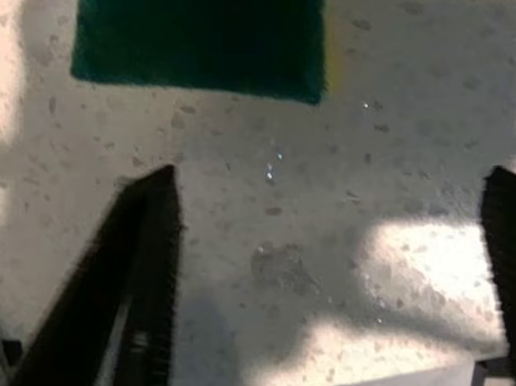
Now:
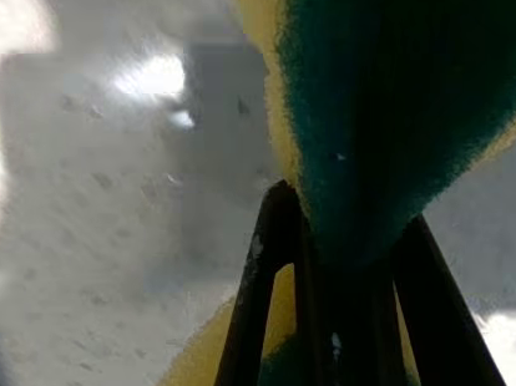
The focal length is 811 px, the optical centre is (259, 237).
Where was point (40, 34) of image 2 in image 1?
out of view
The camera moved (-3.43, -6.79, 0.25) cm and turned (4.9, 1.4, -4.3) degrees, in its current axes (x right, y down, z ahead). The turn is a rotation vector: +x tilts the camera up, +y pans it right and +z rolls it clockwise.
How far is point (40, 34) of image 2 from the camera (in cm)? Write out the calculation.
Same point in image 1: out of view, so can't triangulate
Depth by eye ≈ 16.9 cm
